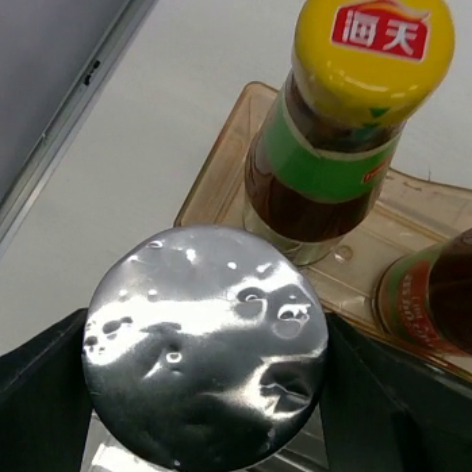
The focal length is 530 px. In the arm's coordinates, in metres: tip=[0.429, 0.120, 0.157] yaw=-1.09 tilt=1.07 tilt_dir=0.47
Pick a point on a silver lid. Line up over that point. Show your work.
Silver lid: pixel (204, 334)
Spot straight below the gripper: (209, 323)
Offset right in the image ≈ -0.001 m
Offset up in the image ≈ -0.005 m
Image right, in the arm's axes = (cos(yaw), sin(yaw)) = (cos(-1.09), sin(-1.09)) = (0.462, -0.887)
Image up, in the arm's axes = (-sin(yaw), cos(yaw)) = (0.887, 0.462)
Move = offset right * image right + offset up * image up = -0.001 * (0.462, -0.887) + (-0.005) * (0.887, 0.462) = (-0.005, -0.001) m
Target = tip + move = (0.429, 0.120) + (-0.005, -0.001) = (0.424, 0.119) m
Length of the move = sqrt((-0.005)^2 + (-0.001)^2) = 0.005 m
Lined up to begin with (within 0.02 m)? 0.005 < 0.02, so yes
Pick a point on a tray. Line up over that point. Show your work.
Tray: pixel (415, 214)
Spot straight below the gripper: (209, 323)
Offset right in the image ≈ 0.109 m
Offset up in the image ≈ 0.067 m
Image right, in the arm's axes = (cos(yaw), sin(yaw)) = (cos(-1.09), sin(-1.09)) = (0.462, -0.887)
Image up, in the arm's axes = (-sin(yaw), cos(yaw)) = (0.887, 0.462)
Move = offset right * image right + offset up * image up = 0.109 * (0.462, -0.887) + 0.067 * (0.887, 0.462) = (0.110, -0.066) m
Target = tip + move = (0.429, 0.120) + (0.110, -0.066) = (0.539, 0.054) m
Length of the move = sqrt(0.110^2 + (-0.066)^2) = 0.128 m
Lined up to begin with (within 0.02 m)? 0.128 >= 0.02, so no
